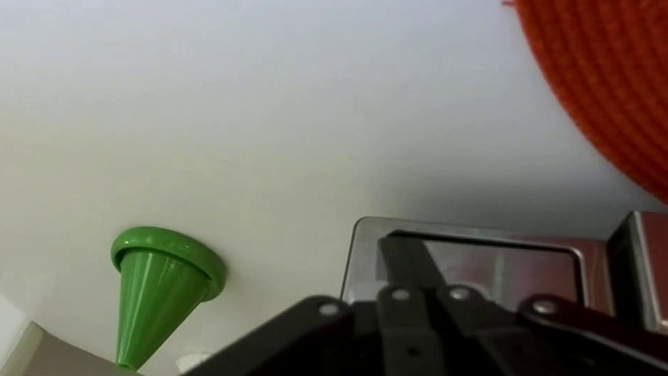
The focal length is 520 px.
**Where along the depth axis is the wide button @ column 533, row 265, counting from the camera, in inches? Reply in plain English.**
The depth of the wide button @ column 533, row 265 is 7.0 inches.

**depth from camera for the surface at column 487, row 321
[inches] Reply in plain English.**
The distance from the camera to the surface at column 487, row 321 comes out to 4.6 inches.

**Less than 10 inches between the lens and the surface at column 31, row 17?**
Yes

